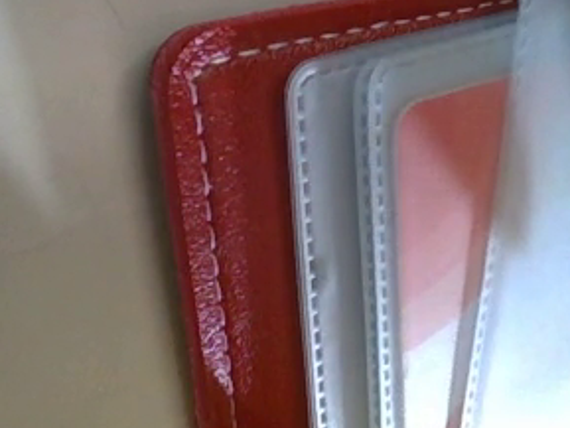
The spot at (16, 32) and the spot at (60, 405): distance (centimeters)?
Roughly 3.6 centimeters

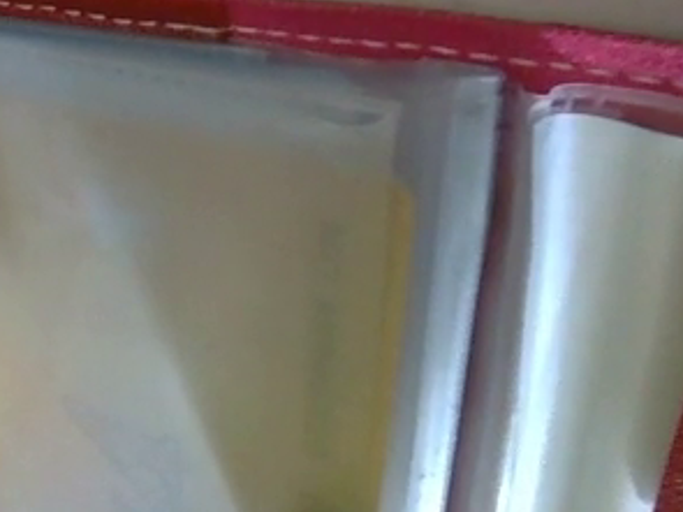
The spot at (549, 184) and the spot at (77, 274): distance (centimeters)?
Roughly 4.9 centimeters

